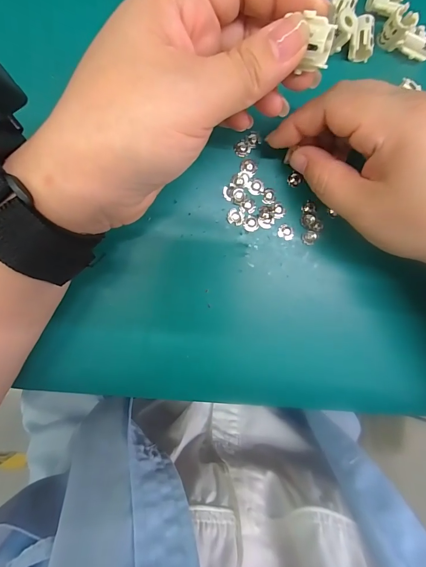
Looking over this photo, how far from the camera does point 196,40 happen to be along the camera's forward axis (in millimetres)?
122

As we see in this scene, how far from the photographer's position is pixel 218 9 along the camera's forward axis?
121mm

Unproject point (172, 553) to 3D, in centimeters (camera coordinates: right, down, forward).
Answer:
(-1.9, 12.9, 15.7)

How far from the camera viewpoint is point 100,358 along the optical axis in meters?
0.244

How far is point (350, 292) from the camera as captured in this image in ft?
0.801

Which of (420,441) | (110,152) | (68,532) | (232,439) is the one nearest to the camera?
(110,152)

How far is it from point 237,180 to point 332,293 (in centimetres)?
11.9

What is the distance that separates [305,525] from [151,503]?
8.7cm

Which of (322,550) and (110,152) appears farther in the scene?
(322,550)

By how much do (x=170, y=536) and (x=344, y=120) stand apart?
0.221m

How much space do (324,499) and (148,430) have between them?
149 millimetres

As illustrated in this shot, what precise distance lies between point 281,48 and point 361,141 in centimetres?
5.7

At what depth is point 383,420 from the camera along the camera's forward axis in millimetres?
888

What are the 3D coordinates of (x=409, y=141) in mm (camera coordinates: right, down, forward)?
(85, -62, 134)

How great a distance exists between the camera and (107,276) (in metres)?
0.203

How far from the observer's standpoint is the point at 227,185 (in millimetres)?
201

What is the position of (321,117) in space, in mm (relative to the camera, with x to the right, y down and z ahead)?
(55, -85, 157)

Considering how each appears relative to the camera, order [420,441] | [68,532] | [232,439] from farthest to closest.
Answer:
[420,441], [232,439], [68,532]

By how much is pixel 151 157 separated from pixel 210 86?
33 mm

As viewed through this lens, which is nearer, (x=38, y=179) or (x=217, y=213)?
(x=38, y=179)

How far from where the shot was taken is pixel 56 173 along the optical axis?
0.375 feet

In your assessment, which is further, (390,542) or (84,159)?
(390,542)

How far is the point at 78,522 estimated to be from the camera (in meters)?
0.164
